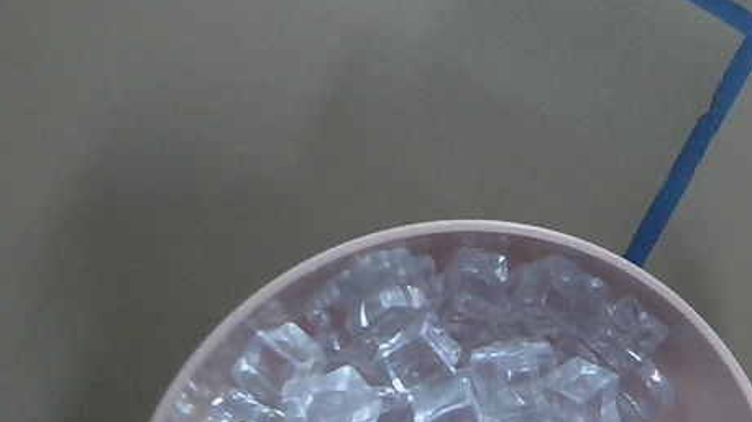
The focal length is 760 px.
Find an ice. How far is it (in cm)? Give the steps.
Location: (580, 389)
Edge pixels: (551, 410), (617, 395)
Size in the image = sqrt((617 - 551)**2 + (410 - 395)**2) = 68 px
Physical size ~ 2.3 cm
Distance = focal length * physical size / size in the image = 760 * 2.3 / 68 = 25.7 cm
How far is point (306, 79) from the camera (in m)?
0.318
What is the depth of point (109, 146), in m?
0.311
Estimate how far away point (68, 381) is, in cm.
30.6
